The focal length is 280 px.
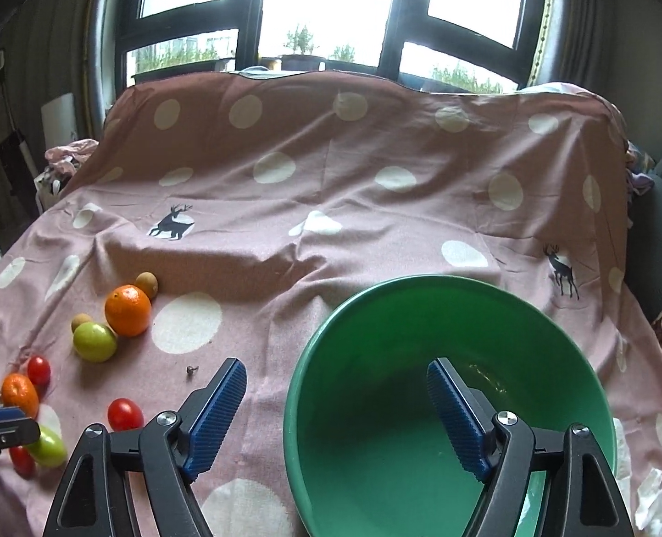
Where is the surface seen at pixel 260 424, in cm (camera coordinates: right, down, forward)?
(-4.2, 9.1, 14.5)

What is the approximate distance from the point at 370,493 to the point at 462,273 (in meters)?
0.242

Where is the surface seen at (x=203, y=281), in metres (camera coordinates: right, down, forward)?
(-0.123, 0.011, 0.252)

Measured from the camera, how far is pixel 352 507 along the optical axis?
0.378 feet

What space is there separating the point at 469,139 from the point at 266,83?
0.399 m

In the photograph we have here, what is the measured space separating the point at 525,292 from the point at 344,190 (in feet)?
0.973

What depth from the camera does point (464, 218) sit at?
1.339 ft

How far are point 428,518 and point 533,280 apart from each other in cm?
34.4

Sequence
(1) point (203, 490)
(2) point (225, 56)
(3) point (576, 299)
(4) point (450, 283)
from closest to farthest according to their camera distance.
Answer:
(1) point (203, 490)
(4) point (450, 283)
(3) point (576, 299)
(2) point (225, 56)

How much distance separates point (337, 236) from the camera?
31.0 centimetres

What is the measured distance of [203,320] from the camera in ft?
0.753

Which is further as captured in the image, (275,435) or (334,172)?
(334,172)

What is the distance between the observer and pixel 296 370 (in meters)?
0.115

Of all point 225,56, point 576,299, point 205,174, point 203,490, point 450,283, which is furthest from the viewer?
point 225,56

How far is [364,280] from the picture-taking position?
243 millimetres

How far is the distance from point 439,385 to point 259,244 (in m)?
0.228

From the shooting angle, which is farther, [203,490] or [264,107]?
[264,107]

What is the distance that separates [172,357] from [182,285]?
3.14 inches

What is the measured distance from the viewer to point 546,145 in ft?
1.222

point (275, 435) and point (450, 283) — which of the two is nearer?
point (275, 435)

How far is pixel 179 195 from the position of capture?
15.59 inches

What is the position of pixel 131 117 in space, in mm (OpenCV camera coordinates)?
(-446, -344, 448)

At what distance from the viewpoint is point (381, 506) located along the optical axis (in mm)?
119
